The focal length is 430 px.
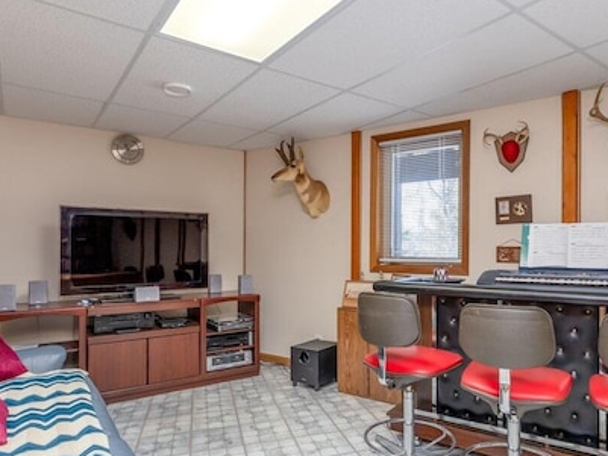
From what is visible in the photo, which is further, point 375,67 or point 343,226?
point 343,226

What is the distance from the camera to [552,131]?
3.04 metres

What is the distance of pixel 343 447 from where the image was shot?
2.65 metres

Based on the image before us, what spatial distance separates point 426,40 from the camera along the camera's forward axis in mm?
2299

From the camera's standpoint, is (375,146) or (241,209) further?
(241,209)

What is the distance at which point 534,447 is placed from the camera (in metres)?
2.22

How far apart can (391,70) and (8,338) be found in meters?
3.69

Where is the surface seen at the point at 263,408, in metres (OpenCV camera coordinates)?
(-0.31, 1.45, 3.38)

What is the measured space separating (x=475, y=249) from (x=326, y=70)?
1822 millimetres

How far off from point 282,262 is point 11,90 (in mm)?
2683

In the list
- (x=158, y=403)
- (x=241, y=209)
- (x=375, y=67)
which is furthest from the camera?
(x=241, y=209)

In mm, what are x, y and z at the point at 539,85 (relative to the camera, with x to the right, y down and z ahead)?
(1624, -972, 2864)

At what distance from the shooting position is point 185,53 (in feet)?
8.40

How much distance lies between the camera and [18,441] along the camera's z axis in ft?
5.72

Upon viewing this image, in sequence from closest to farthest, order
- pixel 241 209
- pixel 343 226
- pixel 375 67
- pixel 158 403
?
pixel 375 67 < pixel 158 403 < pixel 343 226 < pixel 241 209

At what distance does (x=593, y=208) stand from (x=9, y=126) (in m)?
4.66

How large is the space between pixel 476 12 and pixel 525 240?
1350 millimetres

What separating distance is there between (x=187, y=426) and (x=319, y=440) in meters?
0.98

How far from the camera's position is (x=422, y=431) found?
105 inches

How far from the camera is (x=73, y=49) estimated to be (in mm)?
2528

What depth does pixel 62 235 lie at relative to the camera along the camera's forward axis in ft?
12.3

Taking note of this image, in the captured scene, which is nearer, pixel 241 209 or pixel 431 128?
pixel 431 128

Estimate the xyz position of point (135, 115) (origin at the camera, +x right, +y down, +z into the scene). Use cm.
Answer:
(-139, -93, 378)
